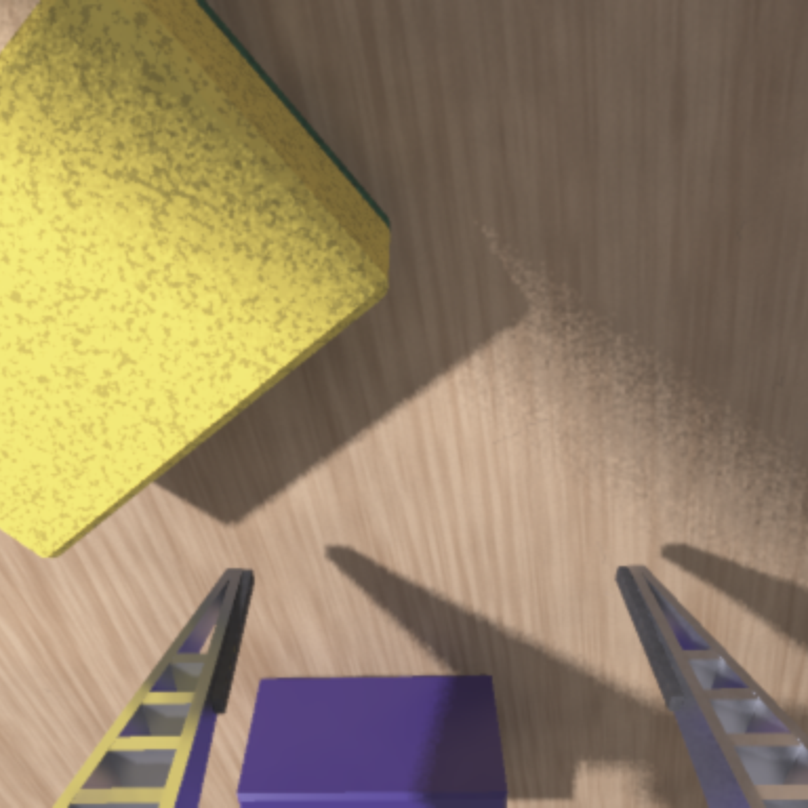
Q1. What move do the gripper fingers need, in their own frame, to reach the block near column 373, row 743?
A1. I'd say 0.014 metres to the left, 0.064 metres down and 0.001 metres forward.

Q2. What move do the gripper fingers need, in their own frame, to reach the sponge near column 99, row 266?
A2. I'd say 0.054 metres to the left, 0.074 metres up and 0.012 metres back.

Q3. What move do the gripper fingers need, in their own frame, to reach pixel column 299, row 497?
A3. I'd say 0.032 metres to the left, 0.002 metres up and 0.024 metres forward.

Q4. What move do the gripper fingers need, in their own frame, to reach pixel column 407, row 661?
A4. I'd say 0.004 metres to the left, 0.058 metres down and 0.023 metres forward.

Q5. What move do the gripper fingers need, in their own frame, to reach pixel column 716, row 7?
A5. I'd say 0.044 metres to the right, 0.108 metres up and 0.022 metres forward.

